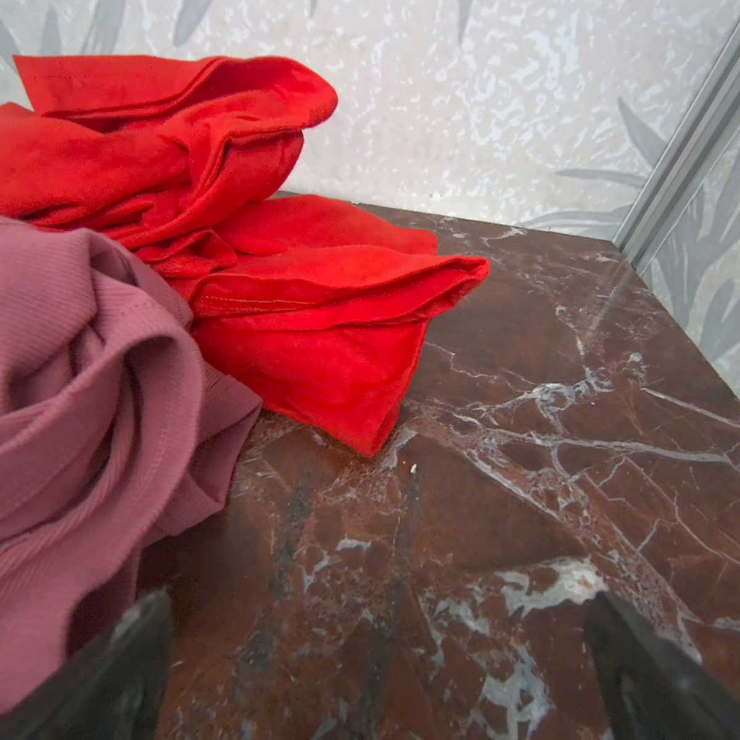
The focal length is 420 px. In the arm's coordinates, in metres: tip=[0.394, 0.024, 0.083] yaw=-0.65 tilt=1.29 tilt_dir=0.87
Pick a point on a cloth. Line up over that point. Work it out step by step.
Cloth: pixel (21, 425)
Spot straight below the gripper: (337, 695)
Offset right in the image ≈ -0.093 m
Offset up in the image ≈ 0.038 m
Image right, in the arm's axes = (cos(yaw), sin(yaw)) = (cos(-0.65), sin(-0.65)) = (0.796, -0.605)
Image up, in the arm's axes = (-sin(yaw), cos(yaw)) = (0.605, 0.796)
Move = offset right × image right + offset up × image up = -0.093 × (0.796, -0.605) + 0.038 × (0.605, 0.796) = (-0.051, 0.087) m
New position = tip + move = (0.394, 0.024) + (-0.051, 0.087) = (0.343, 0.111) m
Distance to move = √((-0.051)² + 0.087²) = 0.101 m
Lined up already (within 0.02 m)? 0.101 ≥ 0.02, so no
